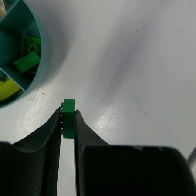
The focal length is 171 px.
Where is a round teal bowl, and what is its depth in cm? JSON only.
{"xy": [44, 52], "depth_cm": 19.9}
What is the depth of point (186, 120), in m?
0.29
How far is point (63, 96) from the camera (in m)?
0.29
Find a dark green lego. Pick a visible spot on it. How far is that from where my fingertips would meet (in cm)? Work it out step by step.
Where the fingertips would meet: pixel (68, 112), depth: about 14.9 cm
Dark green lego: pixel (68, 119), depth: about 14.0 cm
Ahead = object depth - fingertip depth = 14.0 - 14.9 = -0.9 cm
Right of the fingertips: about 0.1 cm
Down from the fingertips: about 0.5 cm
Total distance = sqrt(ahead^2 + right^2 + down^2) = sqrt((-0.9)^2 + 0.1^2 + 0.5^2) = 1.0 cm
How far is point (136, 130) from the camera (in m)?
0.30
